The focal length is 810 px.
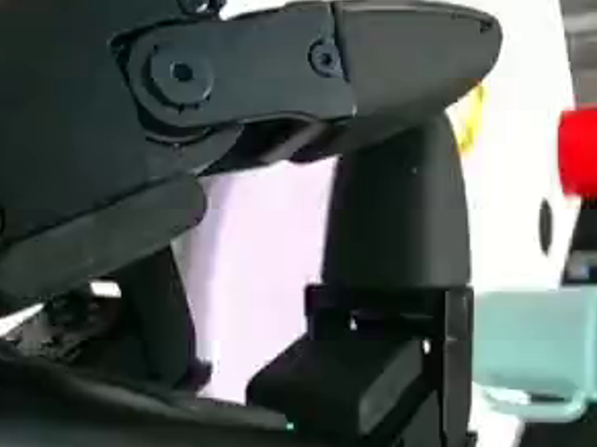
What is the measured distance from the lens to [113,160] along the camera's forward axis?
0.243 ft

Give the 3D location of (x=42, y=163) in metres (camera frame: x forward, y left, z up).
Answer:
(0.071, 0.022, 0.005)

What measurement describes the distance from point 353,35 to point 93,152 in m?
0.032

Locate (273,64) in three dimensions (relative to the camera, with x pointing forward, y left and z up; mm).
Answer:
(83, 2, 16)

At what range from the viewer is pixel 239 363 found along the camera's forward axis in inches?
12.73

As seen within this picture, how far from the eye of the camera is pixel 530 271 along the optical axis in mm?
718

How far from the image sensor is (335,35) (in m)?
0.088

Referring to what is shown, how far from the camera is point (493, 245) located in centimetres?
62.0

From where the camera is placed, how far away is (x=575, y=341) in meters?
0.513

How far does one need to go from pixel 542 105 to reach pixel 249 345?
0.518 m

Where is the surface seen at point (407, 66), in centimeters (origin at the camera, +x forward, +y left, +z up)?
(9.4, -1.3, 1.8)

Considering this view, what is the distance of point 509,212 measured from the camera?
2.166 ft

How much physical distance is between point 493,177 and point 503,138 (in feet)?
0.151

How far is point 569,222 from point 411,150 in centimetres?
78.5

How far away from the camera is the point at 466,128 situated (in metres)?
0.451

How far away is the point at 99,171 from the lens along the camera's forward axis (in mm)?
73
